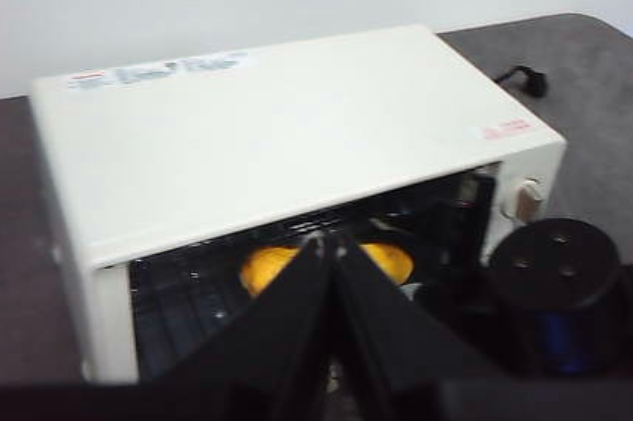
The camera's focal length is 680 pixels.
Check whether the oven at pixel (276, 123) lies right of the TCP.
no

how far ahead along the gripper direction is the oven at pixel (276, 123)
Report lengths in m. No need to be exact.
0.34 m

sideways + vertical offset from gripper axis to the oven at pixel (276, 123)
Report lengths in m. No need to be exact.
0.04 m to the left, 0.10 m down

